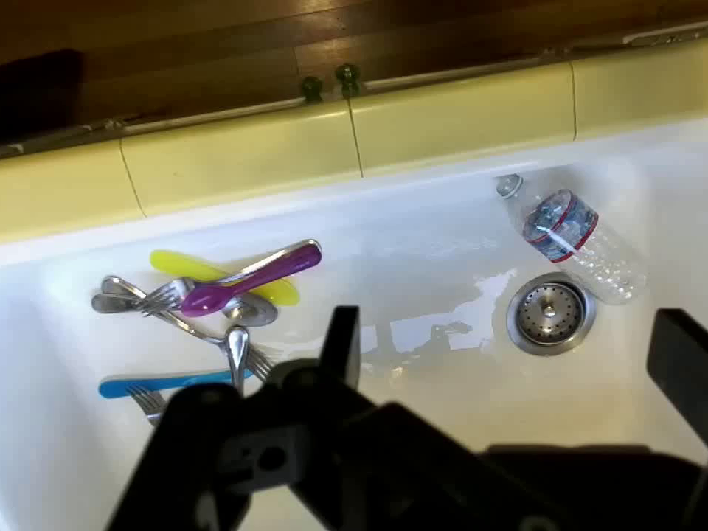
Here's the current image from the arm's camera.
what is the distance from camera to the white sink near [411, 228] minus the distance to point [501, 153] The white sink near [411, 228] sits 20.0 centimetres further back.
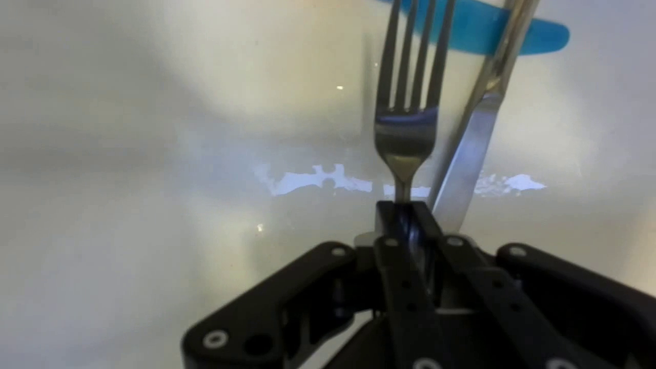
what is the distance from camera to the silver metal table knife near [468, 159] minus the distance to the silver four-tined metal fork near [405, 136] The silver metal table knife near [468, 159] sits 4.7 centimetres further back.
